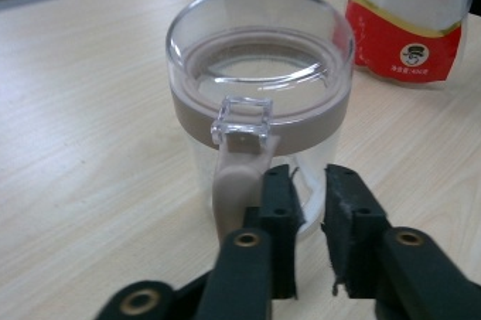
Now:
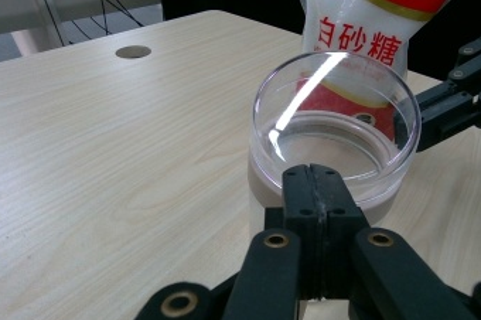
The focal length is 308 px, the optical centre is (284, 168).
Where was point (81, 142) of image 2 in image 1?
[131, 73]
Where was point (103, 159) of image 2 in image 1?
[151, 88]
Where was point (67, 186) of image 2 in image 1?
[119, 109]
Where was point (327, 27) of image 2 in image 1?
out of view
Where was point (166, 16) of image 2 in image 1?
out of view
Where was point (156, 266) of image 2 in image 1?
[197, 180]
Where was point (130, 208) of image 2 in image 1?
[175, 130]
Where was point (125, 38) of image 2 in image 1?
out of view
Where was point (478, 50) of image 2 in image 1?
out of view
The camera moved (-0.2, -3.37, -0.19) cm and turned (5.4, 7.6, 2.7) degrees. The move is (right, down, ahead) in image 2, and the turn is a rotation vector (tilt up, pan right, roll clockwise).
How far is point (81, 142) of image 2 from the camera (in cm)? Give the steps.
Same point in image 1: (131, 73)
Lens distortion: small
Corrected for the turn = (131, 73) rotated by (-5.4, -7.6, -2.7) degrees = (77, 106)
Parallax in y = 106 - 142 = -36 px
Pixels from centre = 106 - 168 = -62 px
Depth = (focal length * move down - pixels from centre * move ahead) / parallax = (308 * (-3.37) - (-62) * (-0.19)) / (-36) = (-1037.96 - 11.78) / (-36) = -1049.74 / (-36) = 29.2 cm
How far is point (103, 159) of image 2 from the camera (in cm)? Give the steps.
Same point in image 1: (151, 88)
Lens distortion: small
Corrected for the turn = (151, 88) rotated by (-5.4, -7.6, -2.7) degrees = (99, 121)
Parallax in y = 121 - 159 = -38 px
Pixels from centre = 121 - 168 = -47 px
Depth = (focal length * move down - pixels from centre * move ahead) / parallax = (308 * (-3.37) - (-47) * (-0.19)) / (-38) = (-1037.96 - 8.93) / (-38) = -1046.89 / (-38) = 27.5 cm
